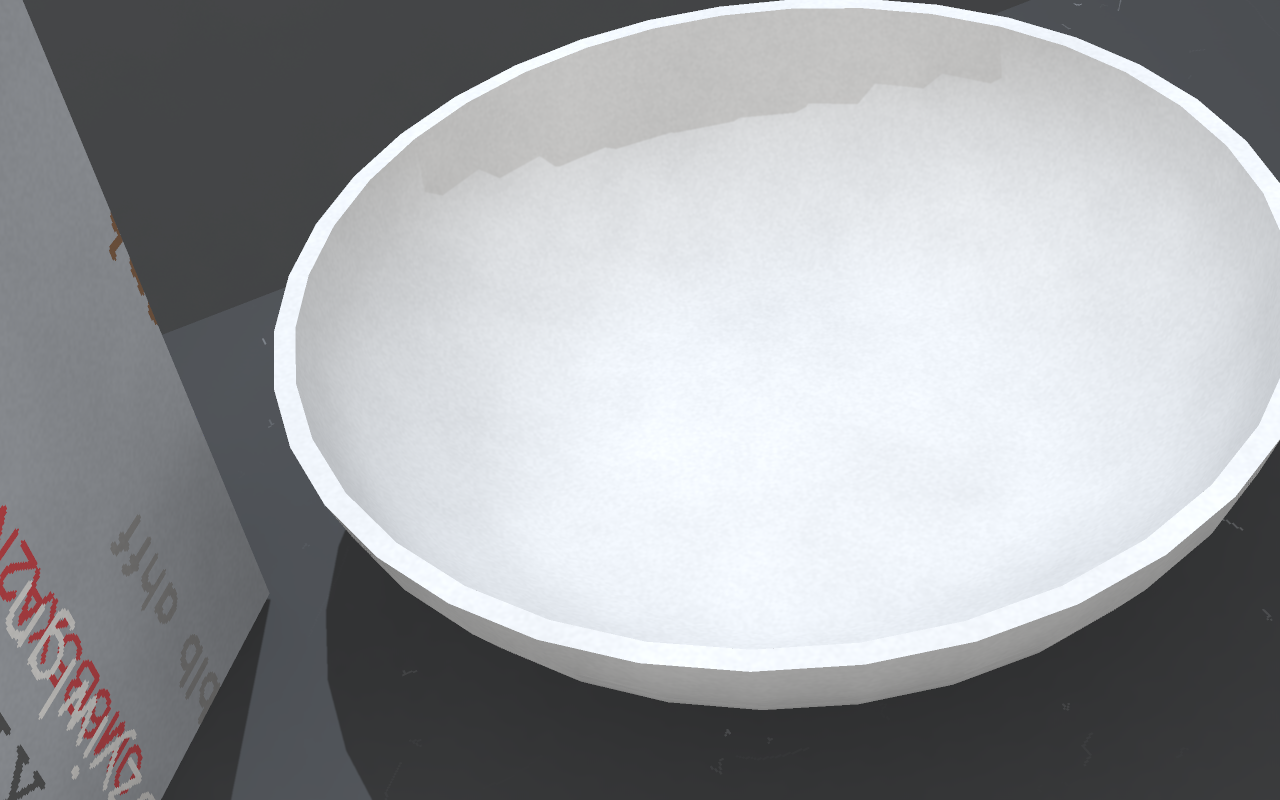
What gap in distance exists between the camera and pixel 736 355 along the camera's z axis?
266 mm

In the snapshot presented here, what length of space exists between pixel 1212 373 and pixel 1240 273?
0.015 metres

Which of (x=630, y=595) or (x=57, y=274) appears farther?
(x=630, y=595)

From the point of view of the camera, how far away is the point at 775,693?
183 millimetres

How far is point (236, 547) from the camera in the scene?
0.234 metres

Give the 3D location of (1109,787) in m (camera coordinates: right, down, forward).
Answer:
(0.058, 0.048, 0.206)

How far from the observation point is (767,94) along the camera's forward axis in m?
0.283

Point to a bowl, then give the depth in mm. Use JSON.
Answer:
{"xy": [791, 349], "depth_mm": 266}

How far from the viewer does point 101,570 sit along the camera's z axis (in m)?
0.202

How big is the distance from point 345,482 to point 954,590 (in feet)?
0.273

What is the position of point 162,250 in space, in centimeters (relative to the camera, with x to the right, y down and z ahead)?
(-18.8, -5.9, 65.2)

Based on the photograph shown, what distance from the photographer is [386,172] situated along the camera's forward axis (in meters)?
0.258

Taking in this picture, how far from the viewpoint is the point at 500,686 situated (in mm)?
228

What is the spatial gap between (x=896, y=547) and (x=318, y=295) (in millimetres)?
91

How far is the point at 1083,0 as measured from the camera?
0.339m

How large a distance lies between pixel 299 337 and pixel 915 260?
10.4 cm

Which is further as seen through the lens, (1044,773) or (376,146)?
(376,146)

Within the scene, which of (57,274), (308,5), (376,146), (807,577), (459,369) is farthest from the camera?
(376,146)
